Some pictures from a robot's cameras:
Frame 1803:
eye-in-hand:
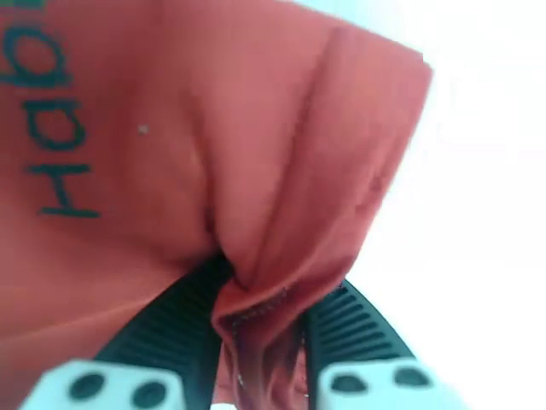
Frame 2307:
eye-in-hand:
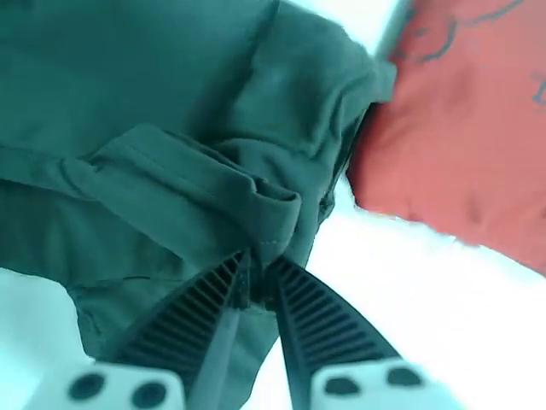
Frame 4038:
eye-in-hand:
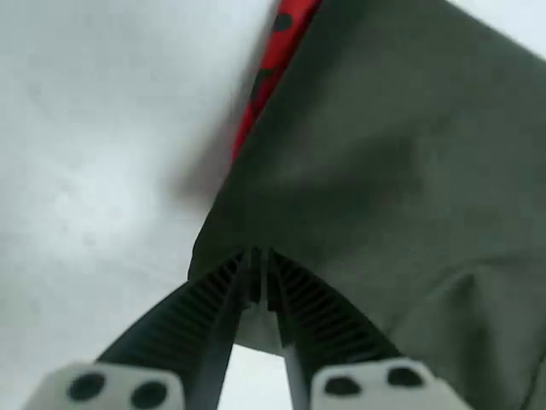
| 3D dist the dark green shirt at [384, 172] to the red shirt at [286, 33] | 7 centimetres. |
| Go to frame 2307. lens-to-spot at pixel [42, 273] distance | 22 centimetres. |
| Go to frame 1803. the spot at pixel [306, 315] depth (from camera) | 10 centimetres. |
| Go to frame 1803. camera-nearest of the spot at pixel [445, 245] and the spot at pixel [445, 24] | The spot at pixel [445, 24]. |
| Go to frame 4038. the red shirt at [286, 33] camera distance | 16 centimetres. |
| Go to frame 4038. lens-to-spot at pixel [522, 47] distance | 17 centimetres. |
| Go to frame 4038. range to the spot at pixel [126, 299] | 19 centimetres. |
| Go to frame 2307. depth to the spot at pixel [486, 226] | 21 centimetres. |
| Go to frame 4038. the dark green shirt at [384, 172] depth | 17 centimetres. |
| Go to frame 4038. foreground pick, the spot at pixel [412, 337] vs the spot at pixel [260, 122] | The spot at pixel [260, 122]. |
